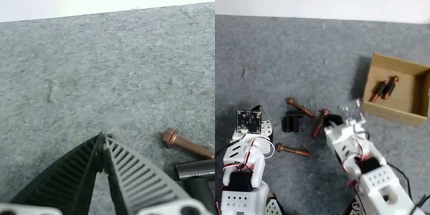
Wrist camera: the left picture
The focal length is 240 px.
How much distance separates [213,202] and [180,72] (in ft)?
0.535

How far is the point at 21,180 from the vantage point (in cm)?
21.5

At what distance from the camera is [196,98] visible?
256 millimetres

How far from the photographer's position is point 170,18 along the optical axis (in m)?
0.380

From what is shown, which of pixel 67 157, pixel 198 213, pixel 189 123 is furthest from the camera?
pixel 189 123

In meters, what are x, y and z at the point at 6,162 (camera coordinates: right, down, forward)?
(-0.096, 0.052, 0.230)

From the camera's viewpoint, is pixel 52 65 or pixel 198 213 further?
pixel 52 65

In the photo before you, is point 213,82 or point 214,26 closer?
point 213,82

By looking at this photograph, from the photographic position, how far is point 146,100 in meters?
0.263

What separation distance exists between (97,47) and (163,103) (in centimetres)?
14.5

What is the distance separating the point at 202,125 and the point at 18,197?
0.632 feet

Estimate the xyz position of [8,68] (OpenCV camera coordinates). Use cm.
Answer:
(-13.9, -5.5, 33.4)

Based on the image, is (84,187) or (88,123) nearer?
(84,187)

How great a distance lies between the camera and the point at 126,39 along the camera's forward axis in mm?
354

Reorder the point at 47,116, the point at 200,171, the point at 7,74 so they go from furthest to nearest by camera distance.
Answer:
the point at 7,74
the point at 47,116
the point at 200,171

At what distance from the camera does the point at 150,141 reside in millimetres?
226

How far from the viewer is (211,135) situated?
0.729ft

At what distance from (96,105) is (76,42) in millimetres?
142

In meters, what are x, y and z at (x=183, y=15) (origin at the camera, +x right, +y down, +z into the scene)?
(0.125, -0.152, 0.383)

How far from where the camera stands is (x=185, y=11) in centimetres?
39.2

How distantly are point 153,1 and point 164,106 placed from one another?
0.240 metres

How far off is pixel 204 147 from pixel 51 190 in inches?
6.18

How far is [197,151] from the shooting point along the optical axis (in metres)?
0.204
